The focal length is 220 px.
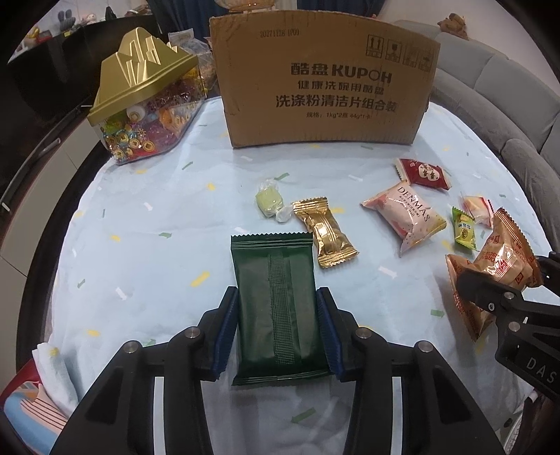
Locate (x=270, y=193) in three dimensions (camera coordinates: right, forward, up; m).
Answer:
(-0.006, 0.172, 0.036)

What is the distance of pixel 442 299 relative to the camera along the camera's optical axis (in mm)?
122

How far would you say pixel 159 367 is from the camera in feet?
0.201

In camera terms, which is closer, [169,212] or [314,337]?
[314,337]

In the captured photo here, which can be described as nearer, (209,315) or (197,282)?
(209,315)

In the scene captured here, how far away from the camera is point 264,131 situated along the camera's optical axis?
0.207 m

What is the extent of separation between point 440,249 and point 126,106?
355mm

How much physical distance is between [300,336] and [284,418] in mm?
55

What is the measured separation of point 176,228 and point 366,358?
0.167m

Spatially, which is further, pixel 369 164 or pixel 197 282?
pixel 369 164

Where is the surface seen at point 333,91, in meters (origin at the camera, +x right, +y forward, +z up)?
(0.054, 0.169, 0.143)

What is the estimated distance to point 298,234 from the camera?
13.9 cm

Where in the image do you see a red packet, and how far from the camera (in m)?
[422,173], 0.174 m

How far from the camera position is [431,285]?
0.129 m

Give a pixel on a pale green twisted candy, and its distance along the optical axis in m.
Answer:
(271, 205), 0.166 m

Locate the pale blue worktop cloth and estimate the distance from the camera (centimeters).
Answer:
(147,224), 17.5 centimeters

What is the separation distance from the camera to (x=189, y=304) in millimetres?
134

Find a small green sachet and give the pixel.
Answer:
[463, 229]

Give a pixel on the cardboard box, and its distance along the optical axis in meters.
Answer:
(325,81), 0.160 meters

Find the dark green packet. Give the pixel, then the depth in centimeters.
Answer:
(278, 311), 11.0 centimeters

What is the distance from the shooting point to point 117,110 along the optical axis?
0.554 feet

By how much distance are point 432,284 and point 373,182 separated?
10.9 centimetres

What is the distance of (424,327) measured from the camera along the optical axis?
11.3 centimetres
